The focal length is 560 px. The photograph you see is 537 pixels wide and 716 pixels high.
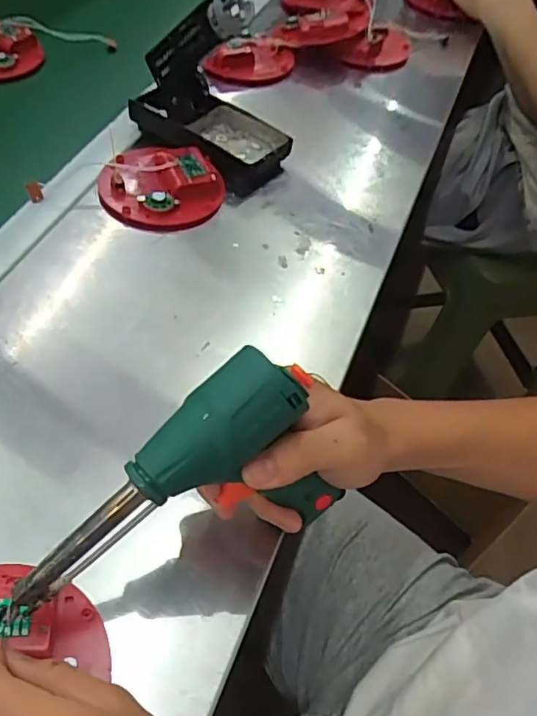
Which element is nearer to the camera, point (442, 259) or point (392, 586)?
point (392, 586)

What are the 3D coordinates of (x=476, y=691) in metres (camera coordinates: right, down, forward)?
(0.116, 0.186, 0.294)

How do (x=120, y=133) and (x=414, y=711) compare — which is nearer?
(x=414, y=711)

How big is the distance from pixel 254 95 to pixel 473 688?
0.709 meters

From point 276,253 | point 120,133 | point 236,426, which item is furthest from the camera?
point 120,133

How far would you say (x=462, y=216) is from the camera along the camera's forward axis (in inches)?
41.86

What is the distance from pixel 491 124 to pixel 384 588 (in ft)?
2.887

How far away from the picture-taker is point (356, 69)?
32.86 inches

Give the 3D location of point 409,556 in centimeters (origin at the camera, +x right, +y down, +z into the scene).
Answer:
(12.9, 18.6, 50.6)

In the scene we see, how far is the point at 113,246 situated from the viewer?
0.537m

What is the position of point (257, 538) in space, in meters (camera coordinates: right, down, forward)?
(-0.008, 0.126, 0.368)

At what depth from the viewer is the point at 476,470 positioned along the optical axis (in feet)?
1.233

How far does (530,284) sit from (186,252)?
2.606ft

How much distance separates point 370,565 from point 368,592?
26 millimetres

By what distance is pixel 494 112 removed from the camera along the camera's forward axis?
1.107m

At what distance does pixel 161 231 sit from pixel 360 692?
435 millimetres

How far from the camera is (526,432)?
14.79 inches

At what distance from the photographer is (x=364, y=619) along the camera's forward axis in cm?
46.2

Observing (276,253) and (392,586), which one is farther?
(276,253)

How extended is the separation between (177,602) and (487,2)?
0.918 meters

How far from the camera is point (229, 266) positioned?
0.538m

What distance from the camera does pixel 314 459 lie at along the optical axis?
0.918 feet

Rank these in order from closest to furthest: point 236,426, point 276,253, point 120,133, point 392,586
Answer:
point 236,426
point 392,586
point 276,253
point 120,133
